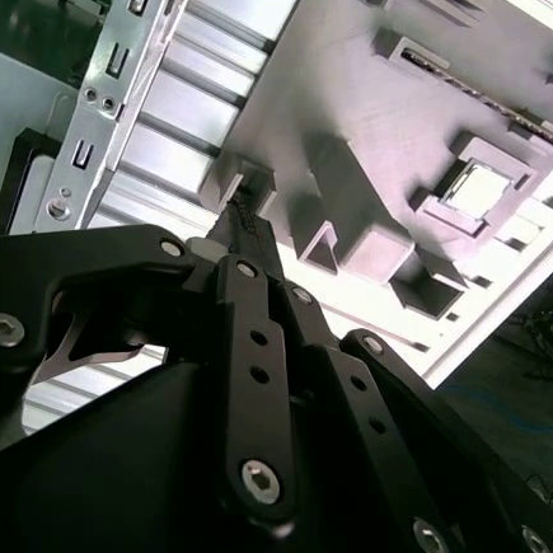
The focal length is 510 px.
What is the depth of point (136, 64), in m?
0.17
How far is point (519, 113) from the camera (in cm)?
31.5
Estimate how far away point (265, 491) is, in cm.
6.6
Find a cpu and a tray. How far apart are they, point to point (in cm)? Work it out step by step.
Cpu: at (474, 191), depth ≈ 35.5 cm
Tray: at (345, 80), depth ≈ 33.2 cm
Gap in the image plane ≈ 12.1 cm
Depth gap = 35.5 - 33.2 = 2.3 cm
Straight-line distance = √(gap in the image plane² + depth gap²) = √(12.1² + 2.3²) = 12.3 cm
